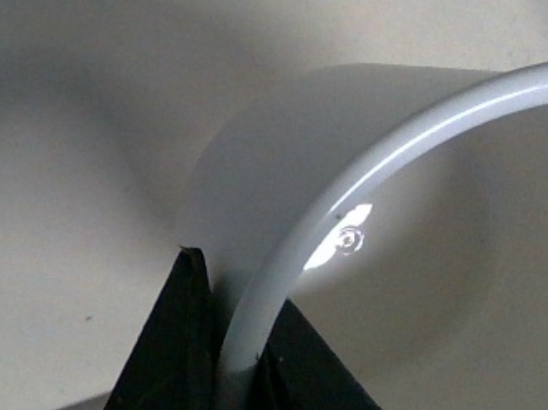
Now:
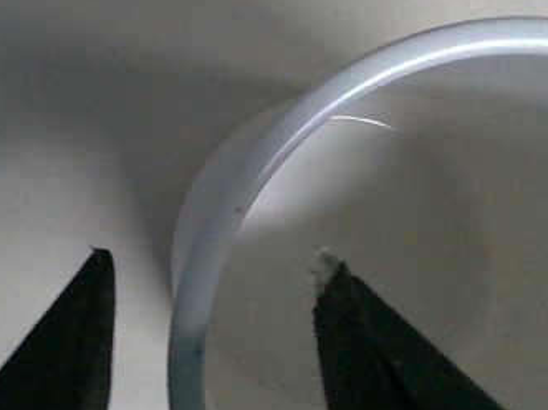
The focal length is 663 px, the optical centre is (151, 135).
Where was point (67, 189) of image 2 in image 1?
[32, 110]
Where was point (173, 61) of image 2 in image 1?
[112, 8]
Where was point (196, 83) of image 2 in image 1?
[131, 24]
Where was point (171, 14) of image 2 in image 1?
out of view
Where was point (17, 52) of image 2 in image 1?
out of view
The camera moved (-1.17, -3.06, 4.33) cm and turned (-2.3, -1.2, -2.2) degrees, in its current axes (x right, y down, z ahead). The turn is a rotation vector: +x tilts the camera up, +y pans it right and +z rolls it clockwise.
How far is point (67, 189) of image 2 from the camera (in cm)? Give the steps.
Match in image 1: (32, 110)
Lens distortion: small
Corrected for the turn = (32, 110) rotated by (2.3, 1.2, 2.2) degrees = (48, 79)
Parallax in y = 79 − 189 = -110 px
Pixels from centre = 79 − 135 = -56 px
Depth = (focal length × move down − pixels from centre × move ahead) / parallax = (663 × (-3.06) − (-56) × 4.33) / (-110) = (-2028.78 − (-242.48)) / (-110) = -1786.3 / (-110) = 16.2 cm
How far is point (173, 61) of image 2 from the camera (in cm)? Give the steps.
Match in image 1: (112, 8)
Lens distortion: small
Corrected for the turn = (112, 8) rotated by (2.3, 1.2, 2.2) degrees = (131, -21)
Parallax in y = -21 − 61 = -82 px
Pixels from centre = -21 − 135 = -156 px
Depth = (focal length × move down − pixels from centre × move ahead) / parallax = (663 × (-3.06) − (-156) × 4.33) / (-82) = (-2028.78 − (-675.48)) / (-82) = -1353.3 / (-82) = 16.5 cm
